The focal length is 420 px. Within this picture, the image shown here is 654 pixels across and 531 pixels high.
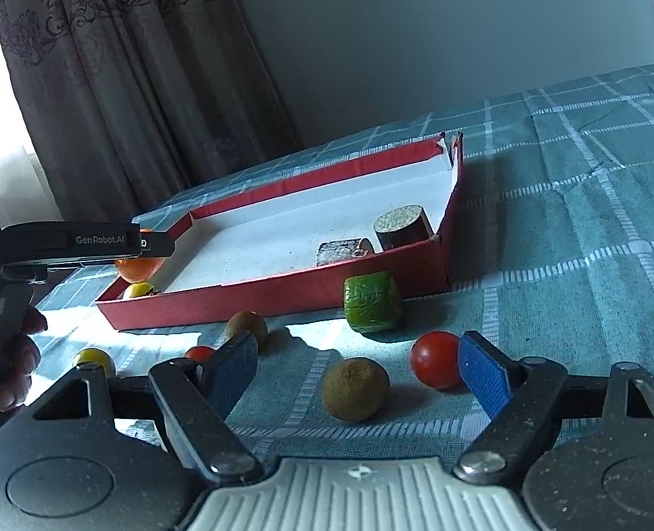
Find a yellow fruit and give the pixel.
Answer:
(93, 357)

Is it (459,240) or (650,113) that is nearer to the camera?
(459,240)

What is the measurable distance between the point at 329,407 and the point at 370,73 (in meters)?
1.192

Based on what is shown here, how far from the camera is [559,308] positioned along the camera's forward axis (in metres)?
0.182

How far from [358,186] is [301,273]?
18.4 cm

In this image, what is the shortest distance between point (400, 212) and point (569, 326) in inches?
5.06

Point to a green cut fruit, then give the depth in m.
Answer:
(372, 302), 0.213 m

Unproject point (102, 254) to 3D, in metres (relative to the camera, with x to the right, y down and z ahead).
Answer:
(-0.118, -0.004, 0.202)

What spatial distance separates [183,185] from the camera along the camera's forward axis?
1124mm

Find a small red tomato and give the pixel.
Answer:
(200, 353)

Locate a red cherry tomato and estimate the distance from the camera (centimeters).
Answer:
(435, 360), 16.7 centimeters

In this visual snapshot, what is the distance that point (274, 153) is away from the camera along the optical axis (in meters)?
1.411

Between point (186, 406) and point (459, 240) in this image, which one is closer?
point (186, 406)

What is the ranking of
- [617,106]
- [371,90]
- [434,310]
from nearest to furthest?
[434,310], [617,106], [371,90]

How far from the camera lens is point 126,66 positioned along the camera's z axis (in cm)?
94.0

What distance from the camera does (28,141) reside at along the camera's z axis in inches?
32.01

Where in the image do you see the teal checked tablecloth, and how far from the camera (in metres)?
(620,211), 0.216 metres

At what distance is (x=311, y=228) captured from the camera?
1.256ft

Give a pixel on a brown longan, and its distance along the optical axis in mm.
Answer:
(355, 388), 168 mm

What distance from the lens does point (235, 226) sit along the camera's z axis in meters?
0.475

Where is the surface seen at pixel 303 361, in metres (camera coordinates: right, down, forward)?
(-0.014, 0.053, 0.233)

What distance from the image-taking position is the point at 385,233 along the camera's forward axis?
0.248 meters

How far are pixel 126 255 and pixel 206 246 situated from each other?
24.1 cm
